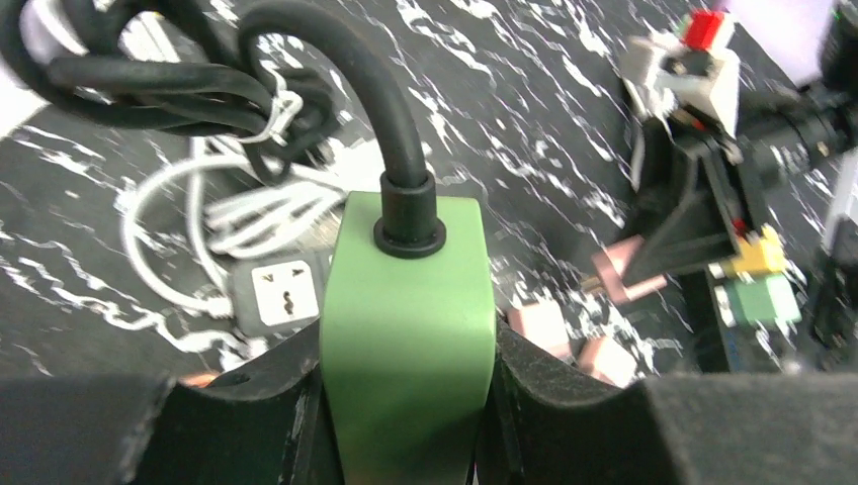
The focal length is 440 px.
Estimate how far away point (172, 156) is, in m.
0.30
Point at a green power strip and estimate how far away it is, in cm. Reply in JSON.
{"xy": [406, 341], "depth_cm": 8.2}
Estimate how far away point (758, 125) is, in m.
0.28
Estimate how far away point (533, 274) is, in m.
0.40
